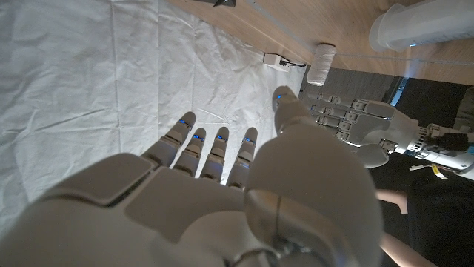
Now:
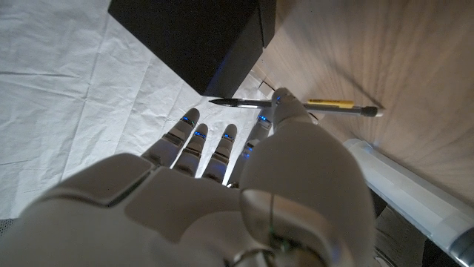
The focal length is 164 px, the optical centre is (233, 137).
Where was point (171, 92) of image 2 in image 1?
[186, 94]
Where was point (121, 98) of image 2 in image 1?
[146, 116]
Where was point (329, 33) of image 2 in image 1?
out of view
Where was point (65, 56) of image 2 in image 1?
[93, 93]
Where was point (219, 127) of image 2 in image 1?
[240, 114]
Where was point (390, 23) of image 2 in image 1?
out of view
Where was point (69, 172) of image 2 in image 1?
hidden
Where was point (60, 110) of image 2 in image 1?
[103, 144]
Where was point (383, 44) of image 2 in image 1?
out of view
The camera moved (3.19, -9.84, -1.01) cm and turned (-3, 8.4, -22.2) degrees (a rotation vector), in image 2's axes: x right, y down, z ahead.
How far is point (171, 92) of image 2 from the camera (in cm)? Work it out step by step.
In image 1: (186, 94)
Lens distortion: small
Corrected for the turn = (186, 94) rotated by (3, -8.4, 22.2) degrees = (181, 62)
Shift in y = 62 - 92 = -30 px
Pixels from centre = 62 - 137 = -75 px
Depth = (focal length * move down - pixels from centre * move ahead) / shift = (164 * (-9.84) - (-75) * (-1.01)) / (-30) = (-1613.76 - 75.75) / (-30) = -1689.51 / (-30) = 56.3 cm
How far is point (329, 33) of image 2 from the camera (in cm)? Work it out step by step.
In image 1: out of view, so can't triangulate
Estimated depth ≈ 10.1 cm
